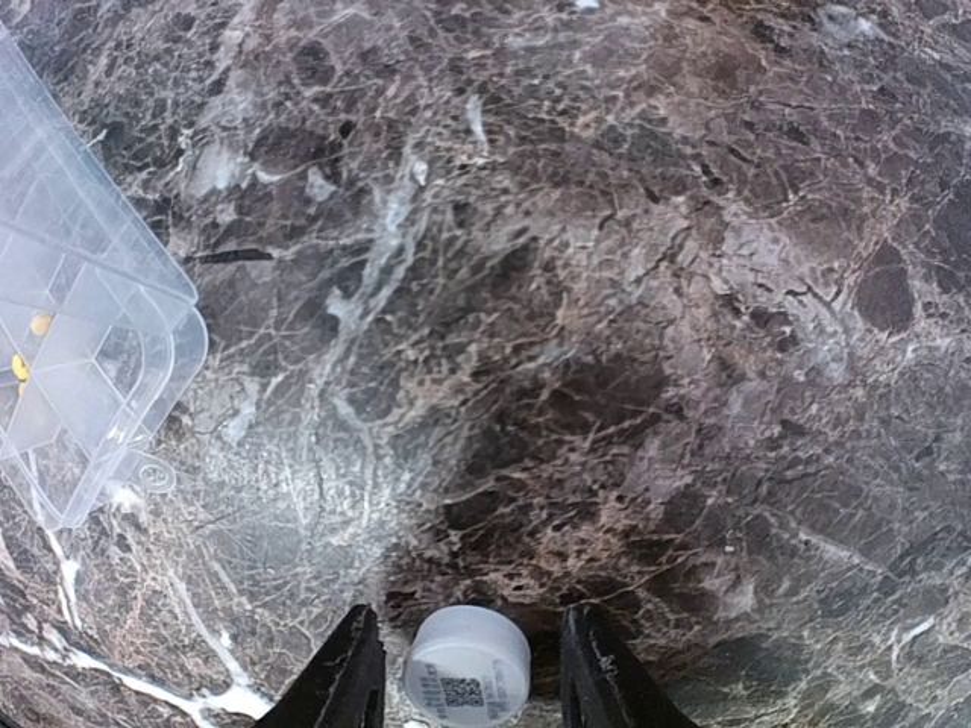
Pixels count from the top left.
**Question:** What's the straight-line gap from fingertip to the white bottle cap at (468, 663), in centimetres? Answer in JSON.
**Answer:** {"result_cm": 0.9}

